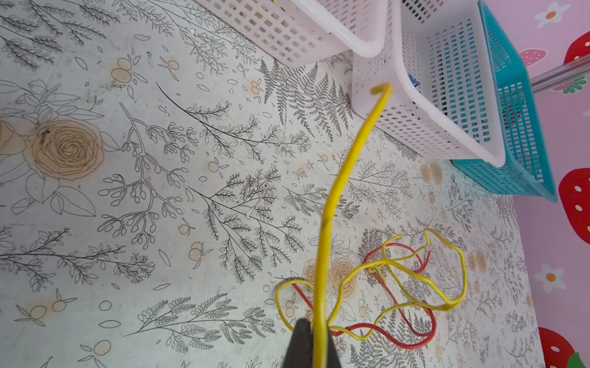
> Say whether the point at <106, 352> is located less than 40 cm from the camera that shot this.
yes
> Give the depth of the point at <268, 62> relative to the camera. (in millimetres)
~314 mm
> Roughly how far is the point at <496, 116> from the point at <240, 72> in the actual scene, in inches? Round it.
~16 in
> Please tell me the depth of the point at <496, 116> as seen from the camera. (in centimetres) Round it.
~42 cm
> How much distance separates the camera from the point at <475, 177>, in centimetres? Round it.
~55 cm
